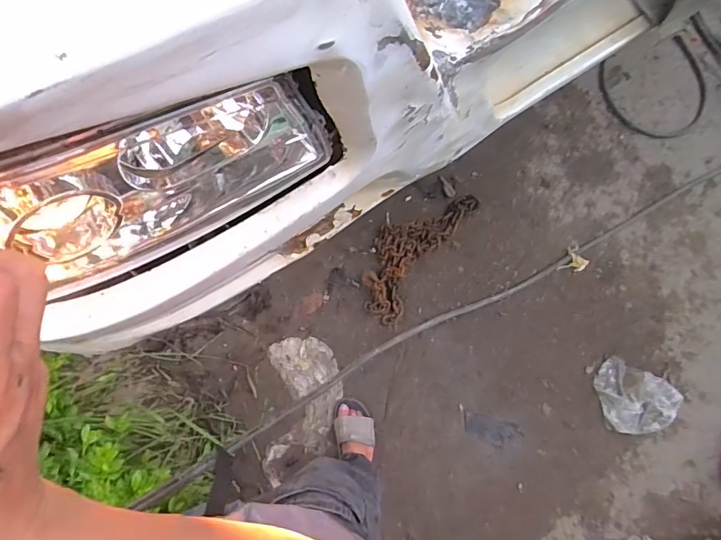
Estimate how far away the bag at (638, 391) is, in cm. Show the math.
Edge pixels: (593, 380), (675, 419)
Real size ≈ 27.0 cm
Apparent size = sqrt((675 - 593)^2 + (419 - 380)^2) = 91 px
Focal length ≈ 470 px
Distance = focal length * real size / apparent size = 470 * 27.0 / 91 = 139.5 cm
